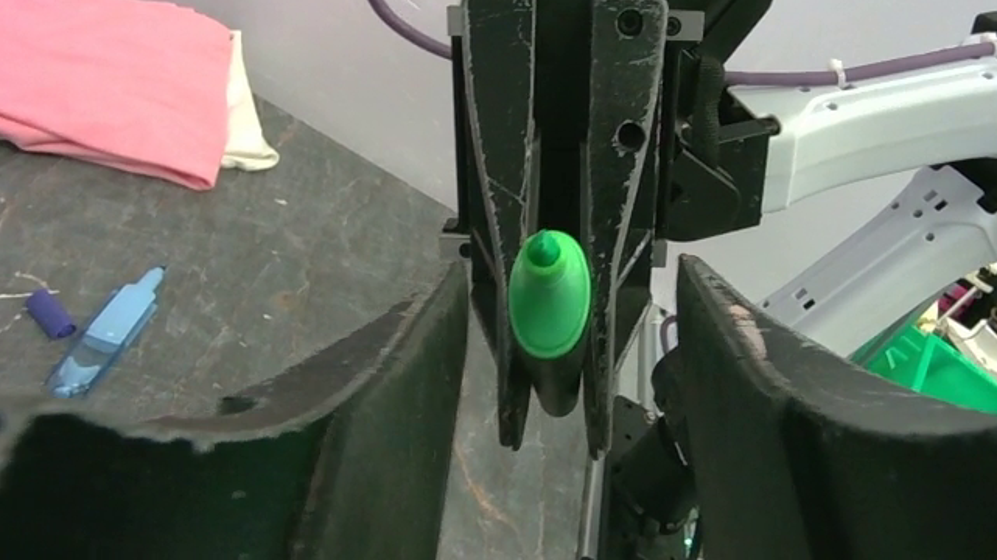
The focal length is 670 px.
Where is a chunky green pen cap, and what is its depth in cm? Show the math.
Position in the image: (548, 279)
Edges: (509, 294), (590, 294)
Apparent size = 590 - 509 = 81 px
True size ~ 1.6 cm
Depth = focal length * true size / apparent size = 670 * 1.6 / 81 = 13.2 cm
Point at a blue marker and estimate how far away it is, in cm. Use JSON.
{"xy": [122, 318], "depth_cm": 39.5}
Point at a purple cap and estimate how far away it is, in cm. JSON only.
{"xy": [44, 307], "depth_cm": 38.2}
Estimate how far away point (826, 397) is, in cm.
7.4
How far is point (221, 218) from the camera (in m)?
0.530
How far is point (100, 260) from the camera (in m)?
0.437
